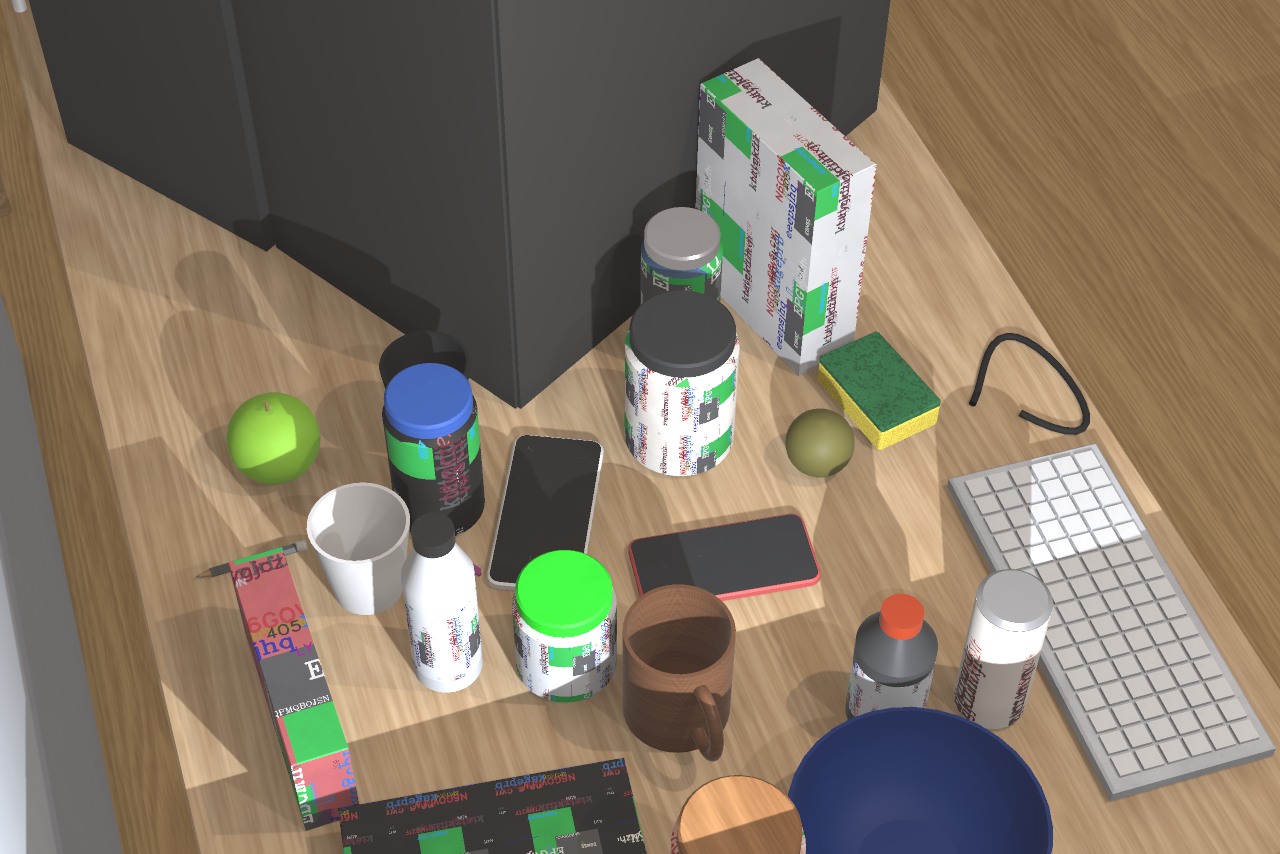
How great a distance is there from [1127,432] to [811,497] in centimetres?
114.1

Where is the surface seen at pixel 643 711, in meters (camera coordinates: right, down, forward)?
(0.002, 0.203, 1.448)

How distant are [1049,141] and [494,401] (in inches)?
61.83

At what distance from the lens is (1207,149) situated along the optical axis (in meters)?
3.013

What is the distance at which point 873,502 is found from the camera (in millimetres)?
1626

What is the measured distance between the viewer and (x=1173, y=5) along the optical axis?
3235 millimetres

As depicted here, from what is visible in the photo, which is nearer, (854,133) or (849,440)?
(849,440)

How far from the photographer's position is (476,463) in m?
1.557

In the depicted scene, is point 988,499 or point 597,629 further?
point 988,499

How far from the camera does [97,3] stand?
5.587ft

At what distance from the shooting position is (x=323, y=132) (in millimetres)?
1628

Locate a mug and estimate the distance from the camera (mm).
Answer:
(678, 646), 1506 mm

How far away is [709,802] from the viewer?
128.3 centimetres

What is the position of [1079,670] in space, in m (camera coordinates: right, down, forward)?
(0.326, 0.181, 1.503)

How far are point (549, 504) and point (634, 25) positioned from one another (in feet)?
1.248

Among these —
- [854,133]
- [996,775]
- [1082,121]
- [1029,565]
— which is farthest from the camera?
[1082,121]

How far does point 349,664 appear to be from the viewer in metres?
1.522

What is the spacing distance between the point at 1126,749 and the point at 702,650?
0.314m
